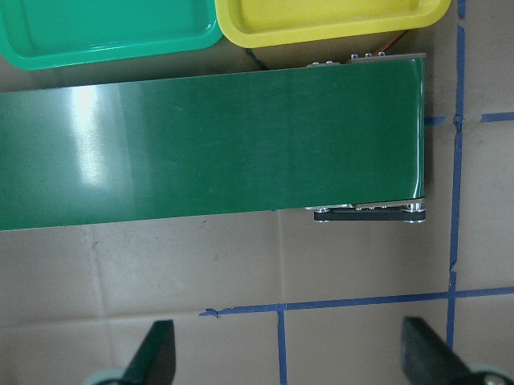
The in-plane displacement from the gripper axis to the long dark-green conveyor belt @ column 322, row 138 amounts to 55mm right and 94mm up.
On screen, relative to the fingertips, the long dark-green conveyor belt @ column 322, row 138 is higher.
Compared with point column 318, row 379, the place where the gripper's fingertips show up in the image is higher.
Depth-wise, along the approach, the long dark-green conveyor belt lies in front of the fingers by 246mm.
